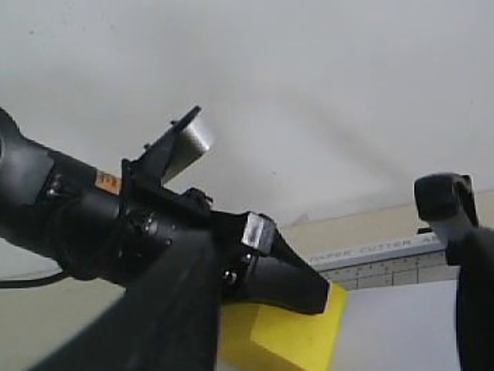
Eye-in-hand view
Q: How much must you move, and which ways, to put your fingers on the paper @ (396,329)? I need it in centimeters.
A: Right 4.5 cm, down 26.6 cm, forward 31.1 cm.
